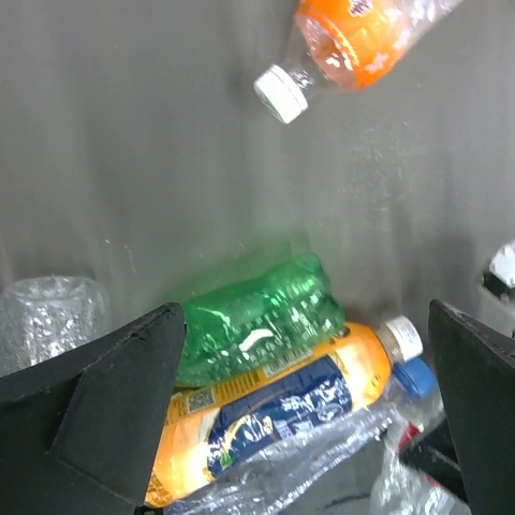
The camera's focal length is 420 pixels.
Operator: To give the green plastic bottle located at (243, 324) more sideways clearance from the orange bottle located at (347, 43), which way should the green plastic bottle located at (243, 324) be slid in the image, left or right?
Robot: left
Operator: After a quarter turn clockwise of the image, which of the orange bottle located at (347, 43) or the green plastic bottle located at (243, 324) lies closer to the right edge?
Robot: the orange bottle
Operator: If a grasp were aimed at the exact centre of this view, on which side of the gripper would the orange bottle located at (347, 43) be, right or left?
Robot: right
